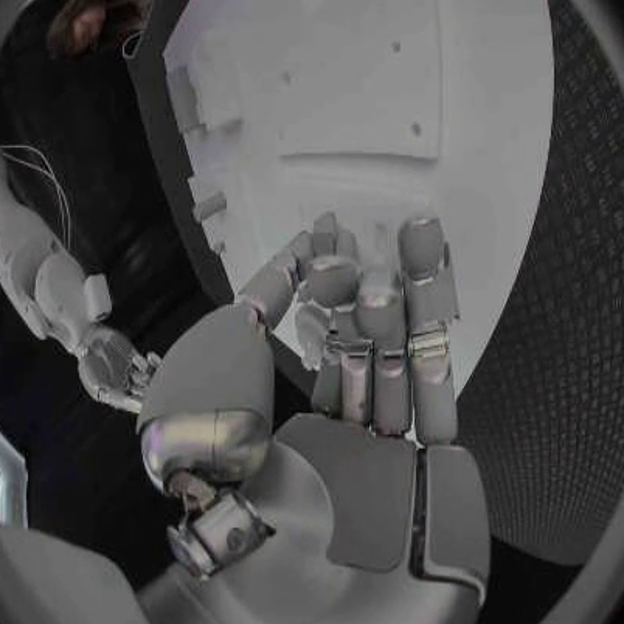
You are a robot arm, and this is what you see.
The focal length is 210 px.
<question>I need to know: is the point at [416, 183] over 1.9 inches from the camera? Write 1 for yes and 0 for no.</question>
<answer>1</answer>
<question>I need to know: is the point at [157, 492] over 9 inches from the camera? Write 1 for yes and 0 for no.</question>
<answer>1</answer>
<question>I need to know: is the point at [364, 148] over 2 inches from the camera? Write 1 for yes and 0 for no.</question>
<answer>1</answer>
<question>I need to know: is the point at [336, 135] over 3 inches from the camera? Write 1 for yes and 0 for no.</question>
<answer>1</answer>
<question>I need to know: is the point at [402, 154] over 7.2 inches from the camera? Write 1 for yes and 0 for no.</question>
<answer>0</answer>
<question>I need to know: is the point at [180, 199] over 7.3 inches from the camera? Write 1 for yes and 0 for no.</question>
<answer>1</answer>
